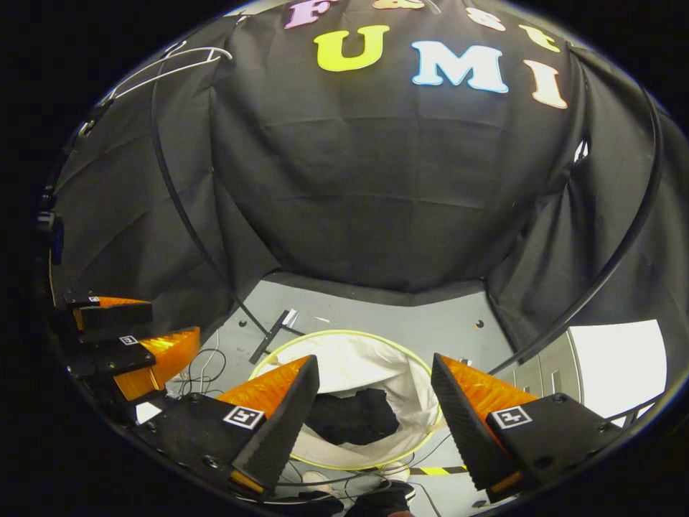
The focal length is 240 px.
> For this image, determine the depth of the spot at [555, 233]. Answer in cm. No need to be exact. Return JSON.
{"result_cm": 65}
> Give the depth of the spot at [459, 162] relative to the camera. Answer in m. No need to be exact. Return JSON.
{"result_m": 0.69}
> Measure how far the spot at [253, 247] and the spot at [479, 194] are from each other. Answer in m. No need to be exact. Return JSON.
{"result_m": 1.12}
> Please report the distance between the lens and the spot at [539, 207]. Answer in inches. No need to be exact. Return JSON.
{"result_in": 28}
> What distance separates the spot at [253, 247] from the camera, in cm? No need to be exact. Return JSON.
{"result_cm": 118}
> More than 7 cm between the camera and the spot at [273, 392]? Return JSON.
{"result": true}
